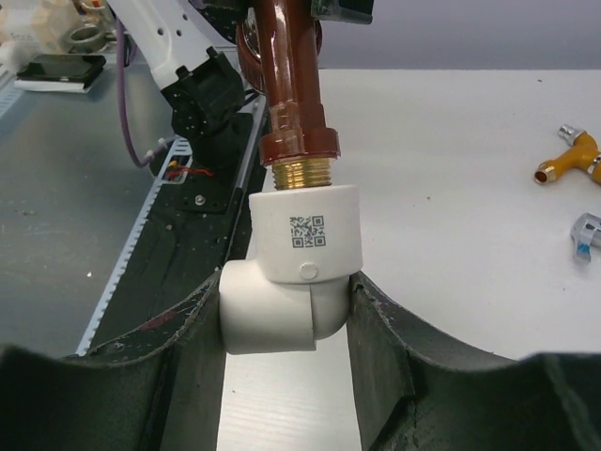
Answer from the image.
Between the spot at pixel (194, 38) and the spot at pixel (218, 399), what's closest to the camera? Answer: spot at pixel (218, 399)
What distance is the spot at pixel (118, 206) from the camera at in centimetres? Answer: 50.2
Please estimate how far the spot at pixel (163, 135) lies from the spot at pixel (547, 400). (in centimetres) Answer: 62.3
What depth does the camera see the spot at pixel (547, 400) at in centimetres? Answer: 3.5
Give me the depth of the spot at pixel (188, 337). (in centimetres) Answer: 8.3
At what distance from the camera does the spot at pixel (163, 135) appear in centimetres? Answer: 58.5
